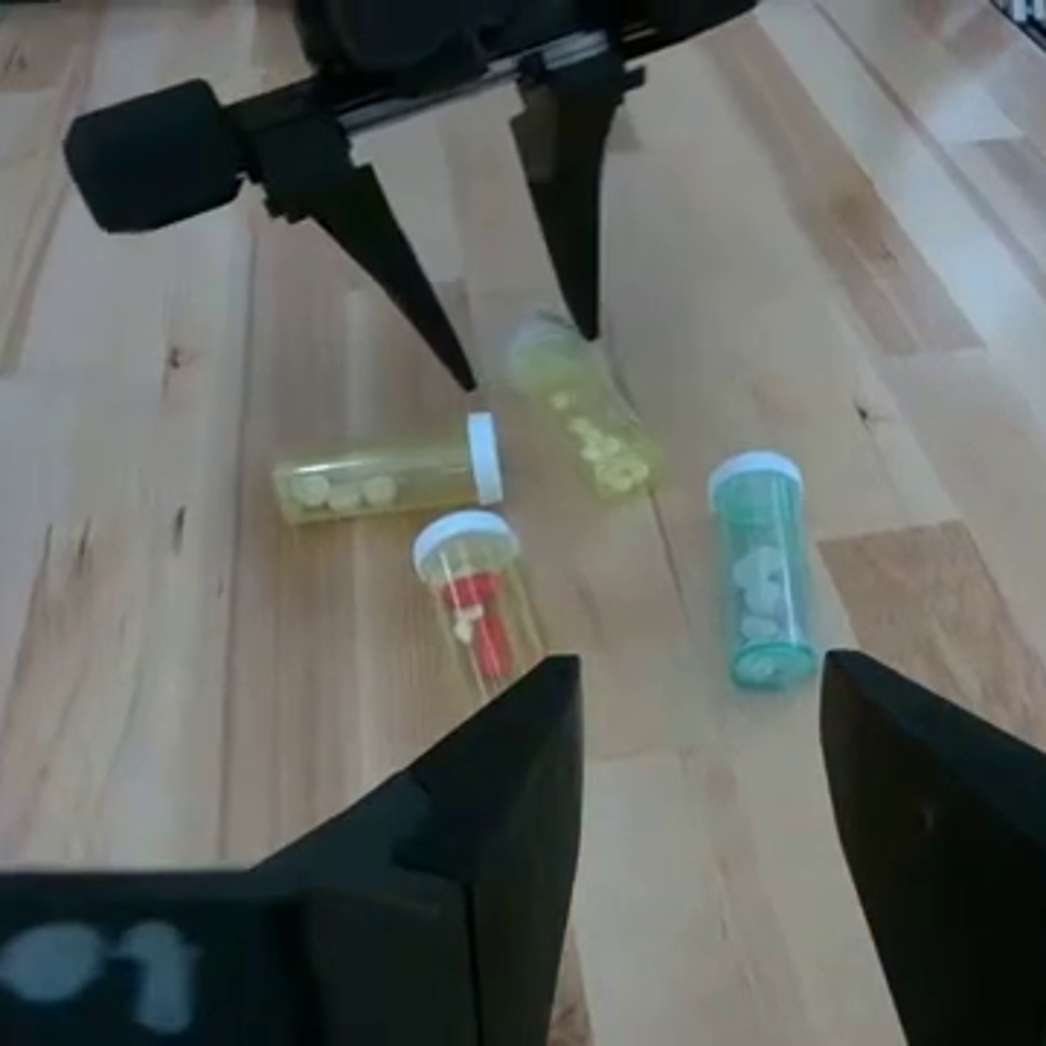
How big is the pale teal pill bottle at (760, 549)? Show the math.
Physical span ≈ 6.5 cm
Opposite edges: (753, 451), (770, 686)
Span in the image = √((770 − 753)² + (686 − 451)²) = 236 px
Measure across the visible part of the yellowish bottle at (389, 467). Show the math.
Physical span ≈ 6.7 cm
Opposite edges: (274, 479), (499, 457)
Span in the image = √((499 − 274)² + (479 − 457)²) = 226 px
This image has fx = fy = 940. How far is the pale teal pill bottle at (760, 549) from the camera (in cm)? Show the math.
Depth = focal length × physical span / span in the image = 940 × 6.5 / 236 = 25.9 cm
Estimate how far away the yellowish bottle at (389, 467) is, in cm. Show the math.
Depth = focal length × physical span / span in the image = 940 × 6.7 / 226 = 27.9 cm
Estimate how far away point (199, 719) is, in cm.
23.3
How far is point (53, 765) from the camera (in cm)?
22.4
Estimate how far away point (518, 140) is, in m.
0.286
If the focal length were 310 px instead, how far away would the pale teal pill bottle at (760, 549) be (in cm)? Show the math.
Depth = focal length × physical span / span in the image = 310 × 6.5 / 236 = 8.5 cm
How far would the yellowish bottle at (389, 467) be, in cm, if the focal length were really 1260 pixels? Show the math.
Depth = focal length × physical span / span in the image = 1260 × 6.7 / 226 = 37.4 cm
